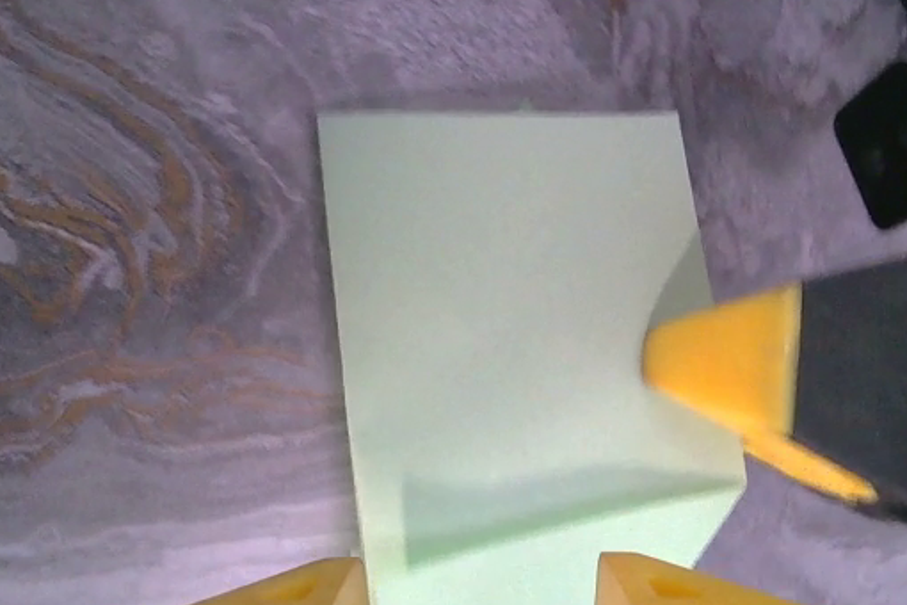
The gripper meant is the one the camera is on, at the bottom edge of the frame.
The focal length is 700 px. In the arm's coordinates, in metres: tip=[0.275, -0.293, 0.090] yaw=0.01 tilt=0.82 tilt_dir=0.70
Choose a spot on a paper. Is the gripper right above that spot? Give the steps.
Paper: pixel (513, 250)
Where the gripper would land: (256, 501)
Gap right in the image ≈ 0.060 m
Gap up in the image ≈ 0.058 m
Image right, in the arm's axes = (cos(yaw), sin(yaw)) = (cos(0.01), sin(0.01)) = (1.000, 0.010)
Image up, in the arm's axes = (-sin(yaw), cos(yaw)) = (-0.010, 1.000)
Move = gap right · image right + gap up · image up = 0.060 · (1.000, 0.010) + 0.058 · (-0.010, 1.000) = (0.059, 0.059) m
New position = tip + move = (0.275, -0.293) + (0.059, 0.059) = (0.334, -0.234) m
Distance to move = √(0.059² + 0.059²) = 0.083 m
Lined up (within 0.02 m)? 0.083 ≥ 0.02, so no
